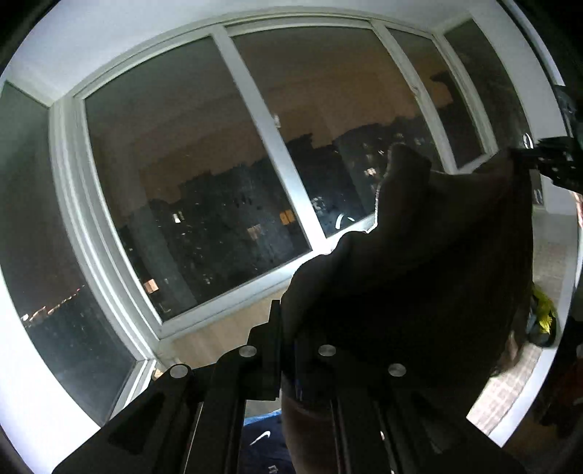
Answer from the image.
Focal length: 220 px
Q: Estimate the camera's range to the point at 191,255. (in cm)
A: Close to 76.0 cm.
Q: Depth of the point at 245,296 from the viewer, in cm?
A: Depth: 72.7 cm.
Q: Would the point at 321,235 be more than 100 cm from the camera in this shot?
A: Nope.
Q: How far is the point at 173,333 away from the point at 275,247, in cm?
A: About 49.8 cm.
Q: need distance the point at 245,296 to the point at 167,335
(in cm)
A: ~34.1 cm
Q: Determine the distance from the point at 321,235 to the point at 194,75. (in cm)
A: About 83.9 cm, straight-line.
